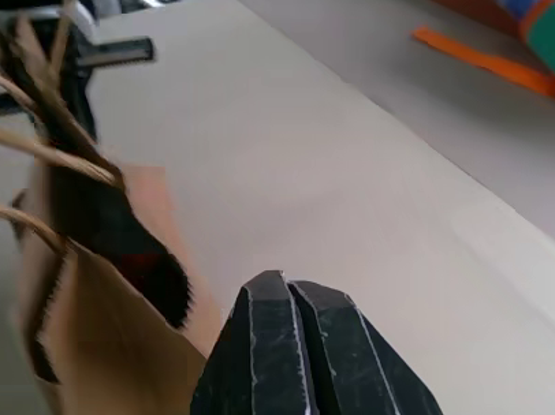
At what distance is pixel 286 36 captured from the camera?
57.6 cm

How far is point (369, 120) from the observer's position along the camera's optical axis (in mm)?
454

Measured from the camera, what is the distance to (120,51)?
301 millimetres

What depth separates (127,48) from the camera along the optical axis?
30.5cm

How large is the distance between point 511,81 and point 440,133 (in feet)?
0.348

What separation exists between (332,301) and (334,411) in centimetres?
2.1

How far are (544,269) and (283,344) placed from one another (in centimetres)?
30.3

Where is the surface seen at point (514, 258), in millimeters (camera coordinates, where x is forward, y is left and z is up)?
(334, -144, -31)

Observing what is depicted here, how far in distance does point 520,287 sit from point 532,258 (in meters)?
0.026

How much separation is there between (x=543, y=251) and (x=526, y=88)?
19.9cm

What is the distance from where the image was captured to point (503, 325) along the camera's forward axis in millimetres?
300

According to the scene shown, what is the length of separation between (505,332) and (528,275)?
4.7 cm

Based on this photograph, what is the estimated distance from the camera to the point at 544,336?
11.55 inches

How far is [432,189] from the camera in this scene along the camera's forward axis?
0.386 metres

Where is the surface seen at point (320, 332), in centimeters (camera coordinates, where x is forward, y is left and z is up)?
(7.2, -0.6, -1.7)

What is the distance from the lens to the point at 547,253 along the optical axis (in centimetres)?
33.6

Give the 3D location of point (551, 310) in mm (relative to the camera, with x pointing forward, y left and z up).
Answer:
(305, -152, -58)

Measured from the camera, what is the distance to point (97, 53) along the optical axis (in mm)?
289
